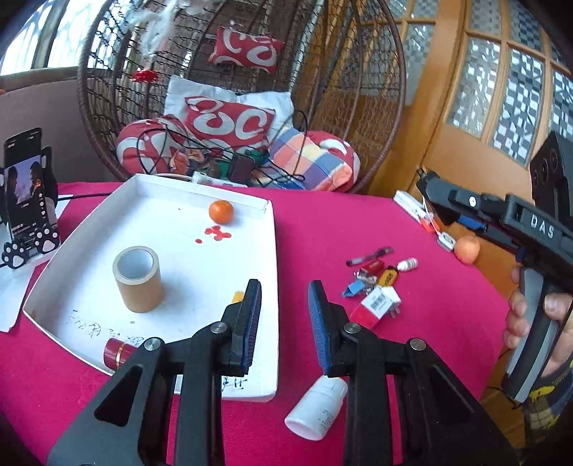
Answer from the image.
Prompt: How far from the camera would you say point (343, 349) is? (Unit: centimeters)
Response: It's roughly 7.1 cm from the lens.

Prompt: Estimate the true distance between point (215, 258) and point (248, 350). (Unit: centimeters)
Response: I get 22.3 cm.

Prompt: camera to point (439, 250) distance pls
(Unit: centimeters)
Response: Depth: 50.7 cm.

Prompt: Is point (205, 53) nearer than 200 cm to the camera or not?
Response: yep

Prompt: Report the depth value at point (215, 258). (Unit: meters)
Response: It's about 0.281 m away.

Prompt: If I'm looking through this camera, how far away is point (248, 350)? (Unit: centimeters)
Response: The camera is 7.2 cm from point (248, 350).

